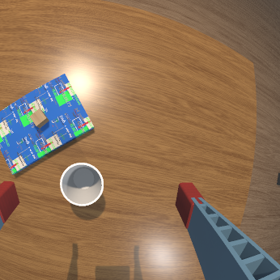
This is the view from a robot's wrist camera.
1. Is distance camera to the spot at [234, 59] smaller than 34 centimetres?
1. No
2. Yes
1.
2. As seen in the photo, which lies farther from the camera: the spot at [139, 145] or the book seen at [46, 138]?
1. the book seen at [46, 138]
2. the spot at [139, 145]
2.
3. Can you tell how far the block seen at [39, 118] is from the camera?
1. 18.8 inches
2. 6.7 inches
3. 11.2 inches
3.
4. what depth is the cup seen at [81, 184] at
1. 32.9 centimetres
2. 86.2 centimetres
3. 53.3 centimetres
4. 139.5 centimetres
1.
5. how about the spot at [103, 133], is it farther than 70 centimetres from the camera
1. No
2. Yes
1.
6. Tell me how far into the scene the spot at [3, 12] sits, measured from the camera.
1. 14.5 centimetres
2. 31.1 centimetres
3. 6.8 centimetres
2.
